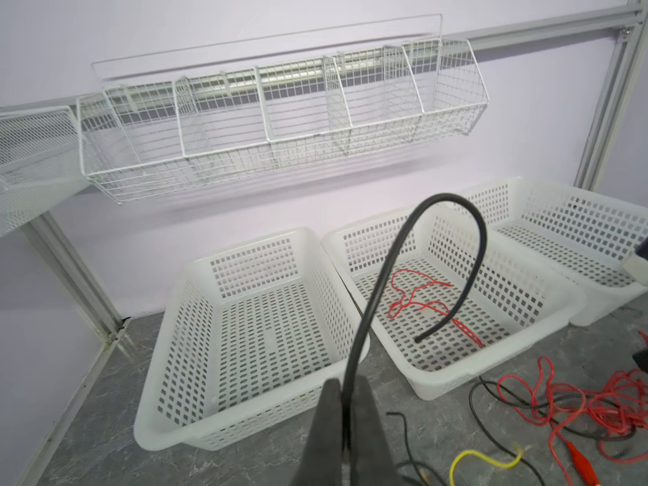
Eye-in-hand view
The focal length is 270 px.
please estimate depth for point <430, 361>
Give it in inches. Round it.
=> 16 in
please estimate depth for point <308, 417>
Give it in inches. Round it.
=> 15 in
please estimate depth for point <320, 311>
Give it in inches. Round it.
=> 20 in
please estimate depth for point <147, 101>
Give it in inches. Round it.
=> 17 in
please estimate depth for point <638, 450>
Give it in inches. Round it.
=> 11 in
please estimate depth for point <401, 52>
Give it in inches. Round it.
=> 18 in
